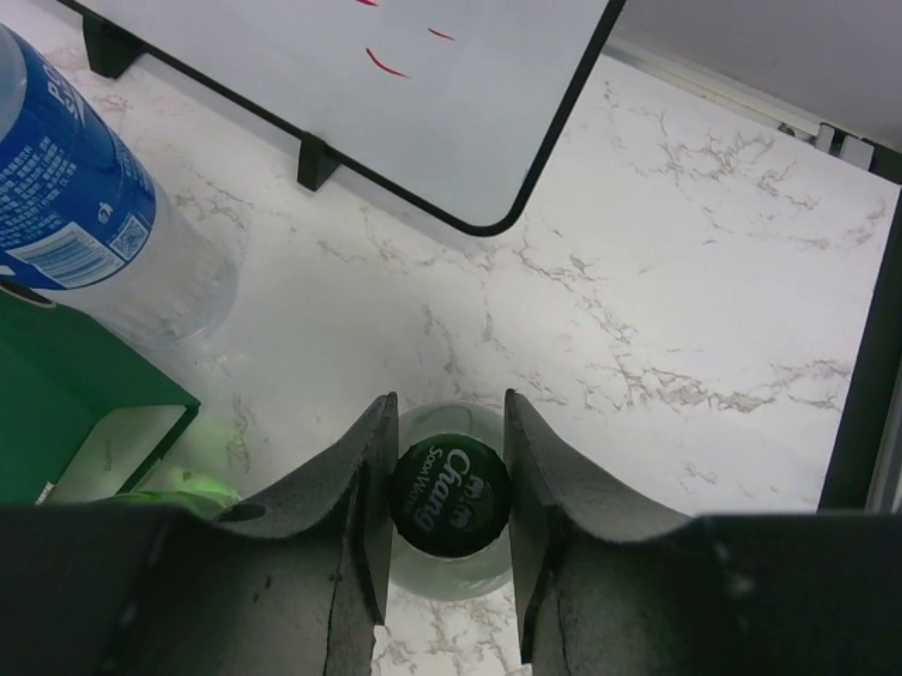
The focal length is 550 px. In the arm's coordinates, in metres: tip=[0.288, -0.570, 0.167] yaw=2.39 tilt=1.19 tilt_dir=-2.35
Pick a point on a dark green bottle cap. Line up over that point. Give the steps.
Dark green bottle cap: pixel (448, 493)
Where the gripper would land: (439, 462)
Offset right in the picture ≈ -0.002 m
Offset up in the picture ≈ -0.024 m
Picture right, in the arm's axes = (cos(yaw), sin(yaw)) = (cos(2.39), sin(2.39)) = (-0.731, 0.683)
Picture up, in the arm's axes = (-sin(yaw), cos(yaw)) = (-0.683, -0.731)
Move = offset right × picture right + offset up × picture up = -0.002 × (-0.731, 0.683) + (-0.024) × (-0.683, -0.731) = (0.018, 0.016) m
New position = tip + move = (0.288, -0.570) + (0.018, 0.016) = (0.306, -0.554) m
Distance to move = √(0.018² + 0.016²) = 0.024 m
Lined up already (within 0.02 m)? 0.024 ≥ 0.02, so no
